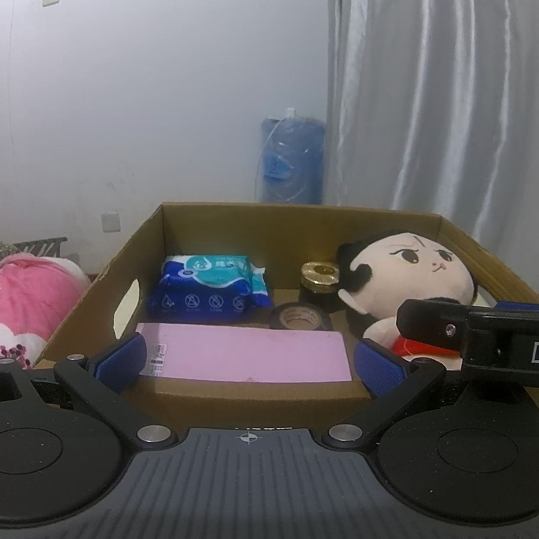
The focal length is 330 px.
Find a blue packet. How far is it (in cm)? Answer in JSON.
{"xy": [201, 286], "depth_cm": 34.7}
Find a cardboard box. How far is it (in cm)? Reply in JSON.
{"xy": [278, 237], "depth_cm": 40.0}
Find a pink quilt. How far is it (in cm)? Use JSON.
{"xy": [12, 319], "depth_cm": 46.2}
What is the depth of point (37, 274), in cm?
56.4
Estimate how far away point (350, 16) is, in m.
0.654
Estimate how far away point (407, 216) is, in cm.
37.8
